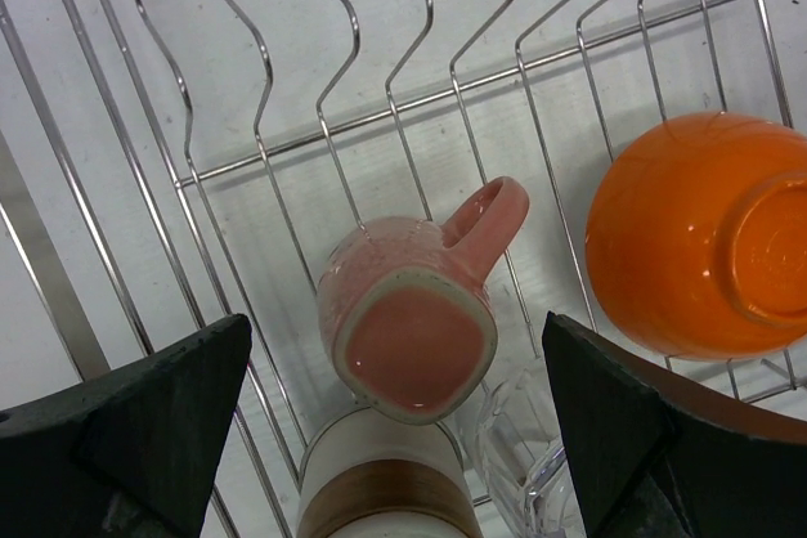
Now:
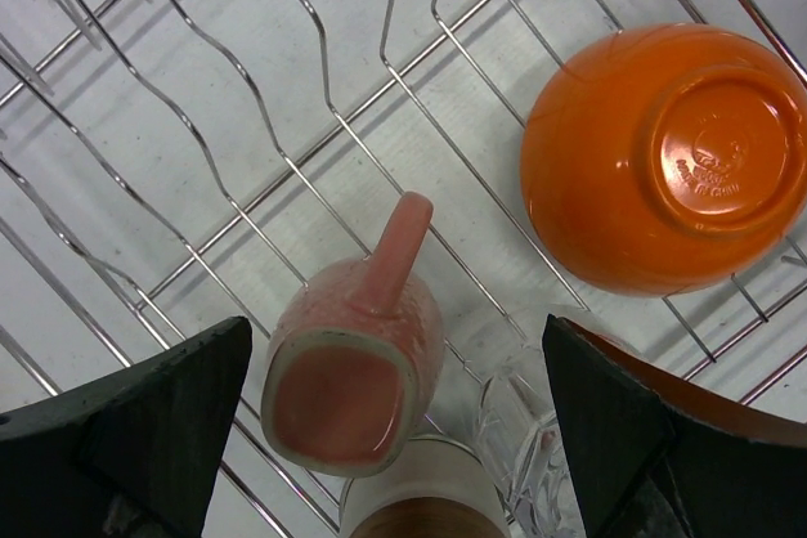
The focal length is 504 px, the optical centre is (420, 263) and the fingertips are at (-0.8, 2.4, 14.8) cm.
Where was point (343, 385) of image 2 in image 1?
[428, 332]
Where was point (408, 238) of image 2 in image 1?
[512, 219]
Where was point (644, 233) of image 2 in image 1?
[688, 294]
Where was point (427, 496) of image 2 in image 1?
[409, 460]
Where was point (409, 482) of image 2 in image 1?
[394, 444]
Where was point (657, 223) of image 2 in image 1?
[713, 291]
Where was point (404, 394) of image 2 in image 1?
[481, 360]
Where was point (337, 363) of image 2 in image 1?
[433, 310]
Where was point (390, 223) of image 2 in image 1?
[493, 198]
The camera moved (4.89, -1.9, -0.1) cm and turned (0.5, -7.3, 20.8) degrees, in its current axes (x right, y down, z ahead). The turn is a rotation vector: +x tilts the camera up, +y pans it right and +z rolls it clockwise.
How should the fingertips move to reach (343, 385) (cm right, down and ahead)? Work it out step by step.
Same point in image 1: (428, 332)
Lens distortion: small
With the camera's turn undone = (428, 332) rotated by (-0.5, 7.3, -20.8) degrees = (517, 318)
Disparity in x = 517 - 343 = 174 px
Pixels from centre = 517 - 420 = 97 px
Depth = (focal length * move right - pixels from centre * move ahead) / disparity = (504 * 4.89 - 97 * (-0.1)) / 174 = (2464.56 - (-9.7)) / 174 = 2474.26 / 174 = 14.2 cm
Right of the camera = (x - centre x) * depth / focal length = (343 - 420) * 14.2 / 504 = -2.2 cm
Down from the camera = (y - centre y) * depth / focal length = (385 - 263) * 14.2 / 504 = 3.4 cm
Offset = (right, down, depth) - fingertips = (-2.2, 3.4, 14.2) - (-0.8, 2.4, 14.8) = (-1.4, 1.0, -0.6) cm
Would closing now pinch that exact spot? yes
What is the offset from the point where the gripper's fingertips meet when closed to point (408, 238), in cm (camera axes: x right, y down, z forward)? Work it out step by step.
Same point in image 1: (512, 219)
Lens distortion: small
With the camera's turn undone = (512, 219) rotated by (-0.5, 7.3, -20.8) degrees = (557, 180)
Disparity in x = 557 - 408 = 149 px
Pixels from centre = 557 - 420 = 137 px
Depth = (focal length * move right - pixels from centre * move ahead) / disparity = (504 * 4.89 - 137 * (-0.1)) / 149 = (2464.56 - (-13.7)) / 149 = 2478.26 / 149 = 16.6 cm
Right of the camera = (x - centre x) * depth / focal length = (408 - 420) * 16.6 / 504 = -0.4 cm
Down from the camera = (y - centre y) * depth / focal length = (238 - 263) * 16.6 / 504 = -0.8 cm
Offset = (right, down, depth) - fingertips = (-0.4, -0.8, 16.6) - (-0.8, 2.4, 14.8) = (0.4, -3.2, 1.8) cm
Would closing now pinch that exact spot? no
